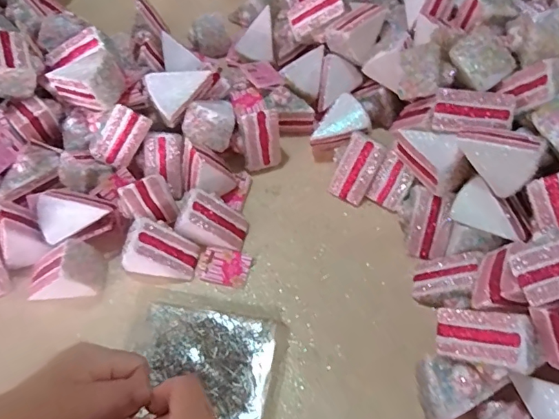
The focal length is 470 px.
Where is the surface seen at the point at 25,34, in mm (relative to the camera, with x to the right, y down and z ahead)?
(-390, -268, 721)

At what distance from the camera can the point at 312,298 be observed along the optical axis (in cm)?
61.6

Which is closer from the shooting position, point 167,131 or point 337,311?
point 337,311

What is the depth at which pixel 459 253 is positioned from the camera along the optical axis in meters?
0.588

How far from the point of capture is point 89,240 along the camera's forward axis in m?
0.617

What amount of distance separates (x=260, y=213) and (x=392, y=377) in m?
0.281

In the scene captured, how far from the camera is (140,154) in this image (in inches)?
26.72

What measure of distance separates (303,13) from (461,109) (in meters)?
0.329

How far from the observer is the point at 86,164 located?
2.127ft

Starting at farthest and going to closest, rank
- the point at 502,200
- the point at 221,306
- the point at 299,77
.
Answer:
the point at 299,77 → the point at 221,306 → the point at 502,200

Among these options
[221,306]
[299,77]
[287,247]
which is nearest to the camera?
[221,306]

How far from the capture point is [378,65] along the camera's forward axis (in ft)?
2.236

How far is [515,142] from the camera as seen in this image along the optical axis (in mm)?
519

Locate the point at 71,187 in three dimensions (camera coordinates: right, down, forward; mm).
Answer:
(-289, -30, 653)

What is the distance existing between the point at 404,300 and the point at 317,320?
0.113m

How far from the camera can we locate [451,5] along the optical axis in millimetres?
723

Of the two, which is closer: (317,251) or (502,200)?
(502,200)

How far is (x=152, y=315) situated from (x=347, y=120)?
0.382 m

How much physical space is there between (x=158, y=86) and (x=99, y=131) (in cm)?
10.3

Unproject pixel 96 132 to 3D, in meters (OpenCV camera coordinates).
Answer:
(-0.254, -0.107, 0.654)

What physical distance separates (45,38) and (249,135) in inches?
14.00

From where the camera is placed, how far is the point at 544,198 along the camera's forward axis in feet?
1.646

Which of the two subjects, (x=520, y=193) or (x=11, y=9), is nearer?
(x=520, y=193)
